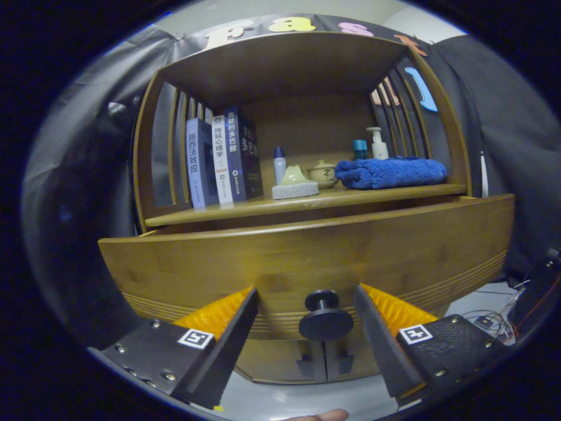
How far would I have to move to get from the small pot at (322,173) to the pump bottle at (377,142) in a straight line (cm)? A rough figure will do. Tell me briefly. ~20 centimetres
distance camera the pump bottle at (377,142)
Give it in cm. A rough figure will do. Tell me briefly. 45 centimetres, roughly.
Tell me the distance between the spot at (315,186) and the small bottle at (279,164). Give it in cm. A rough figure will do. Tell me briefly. About 21 centimetres.
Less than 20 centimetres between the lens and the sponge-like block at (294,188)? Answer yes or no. No.
